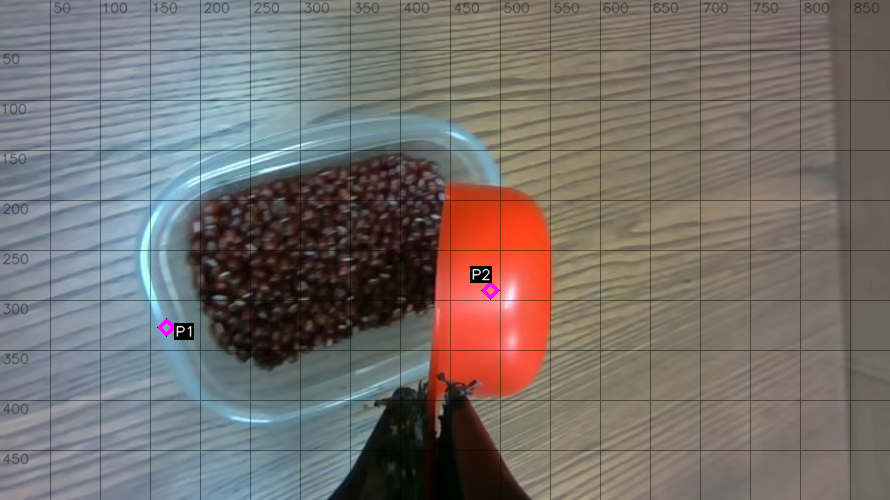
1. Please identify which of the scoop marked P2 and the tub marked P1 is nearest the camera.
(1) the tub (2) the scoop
(2)
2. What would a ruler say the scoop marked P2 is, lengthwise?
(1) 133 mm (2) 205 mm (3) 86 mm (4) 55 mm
(4)
